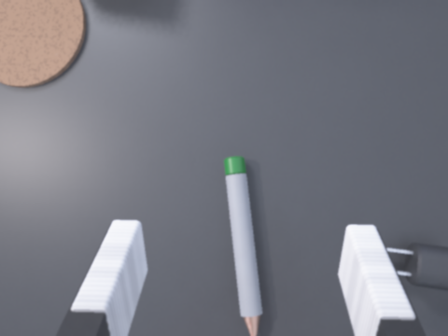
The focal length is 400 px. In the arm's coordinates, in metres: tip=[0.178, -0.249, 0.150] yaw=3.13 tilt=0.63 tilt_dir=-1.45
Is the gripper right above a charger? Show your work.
Charger: pixel (431, 266)
Where the gripper would land if it went straight down: (261, 232)
Offset right in the picture: about 0.098 m
Offset up in the picture: about -0.015 m
Picture right, in the arm's axes = (cos(yaw), sin(yaw)) = (cos(3.13), sin(3.13)) = (-1.000, 0.012)
Picture up, in the arm's axes = (-sin(yaw), cos(yaw)) = (-0.012, -1.000)
Move = offset right * picture right + offset up * picture up = 0.098 * (-1.000, 0.012) + (-0.015) * (-0.012, -1.000) = (-0.098, 0.016) m
Goal = tip + move = (0.178, -0.249) + (-0.098, 0.016) = (0.080, -0.233) m
Length of the move = sqrt((-0.098)^2 + 0.016^2) = 0.099 m
Lined up (within 0.02 m)? 0.099 >= 0.02, so no
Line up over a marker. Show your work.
Marker: pixel (243, 243)
Where the gripper would land if it went straight down: (261, 232)
Offset right in the picture: about -0.010 m
Offset up in the picture: about -0.006 m
Picture right, in the arm's axes = (cos(yaw), sin(yaw)) = (cos(3.13), sin(3.13)) = (-1.000, 0.012)
Picture up, in the arm's axes = (-sin(yaw), cos(yaw)) = (-0.012, -1.000)
Move = offset right * picture right + offset up * picture up = -0.010 * (-1.000, 0.012) + (-0.006) * (-0.012, -1.000) = (0.010, 0.006) m
Goal = tip + move = (0.178, -0.249) + (0.010, 0.006) = (0.188, -0.243) m
Length of the move = sqrt(0.010^2 + 0.006^2) = 0.012 m
Lined up already (within 0.02 m)? 0.012 < 0.02, so yes
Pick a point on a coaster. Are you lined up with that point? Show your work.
Coaster: pixel (26, 38)
Where the gripper would land if it went straight down: (261, 232)
Offset right in the picture: about -0.175 m
Offset up in the picture: about 0.136 m
Picture right, in the arm's axes = (cos(yaw), sin(yaw)) = (cos(3.13), sin(3.13)) = (-1.000, 0.012)
Picture up, in the arm's axes = (-sin(yaw), cos(yaw)) = (-0.012, -1.000)
Move = offset right * picture right + offset up * picture up = -0.175 * (-1.000, 0.012) + 0.136 * (-0.012, -1.000) = (0.173, -0.138) m
Goal = tip + move = (0.178, -0.249) + (0.173, -0.138) = (0.351, -0.387) m
Length of the move = sqrt(0.173^2 + (-0.138)^2) = 0.221 m
Lined up (within 0.02 m)? 0.221 >= 0.02, so no
